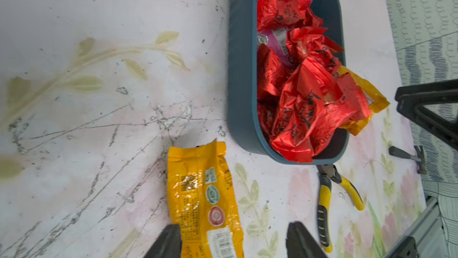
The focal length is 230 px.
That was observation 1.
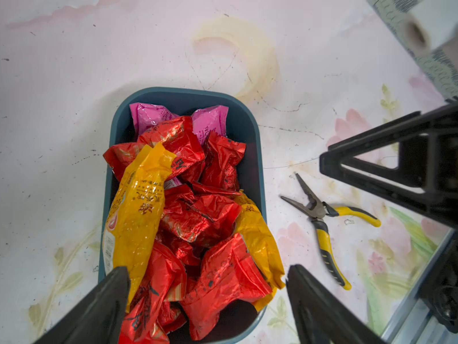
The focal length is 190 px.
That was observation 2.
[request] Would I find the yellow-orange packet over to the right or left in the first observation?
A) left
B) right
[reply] B)
